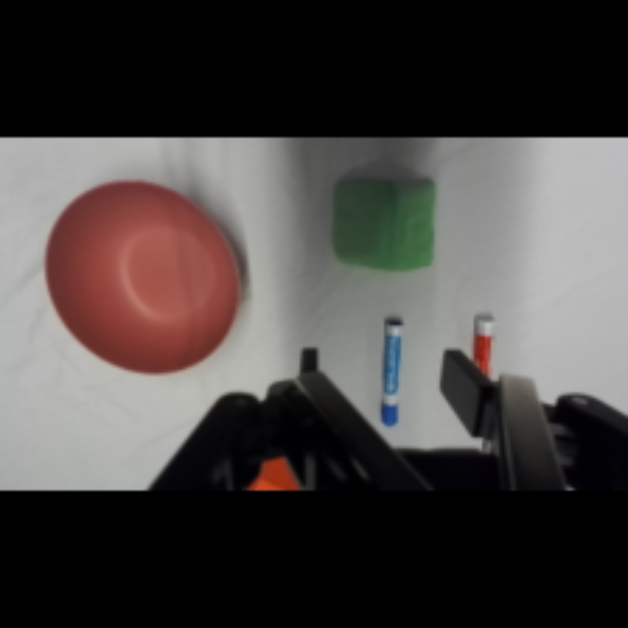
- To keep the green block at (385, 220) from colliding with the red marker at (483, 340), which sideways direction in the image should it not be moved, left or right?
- Right.
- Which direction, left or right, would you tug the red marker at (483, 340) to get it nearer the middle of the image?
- Left.
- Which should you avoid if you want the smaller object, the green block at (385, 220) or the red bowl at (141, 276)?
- The red bowl.
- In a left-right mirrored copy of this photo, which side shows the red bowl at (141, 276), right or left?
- Right.
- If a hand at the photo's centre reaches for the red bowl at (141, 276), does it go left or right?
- Left.
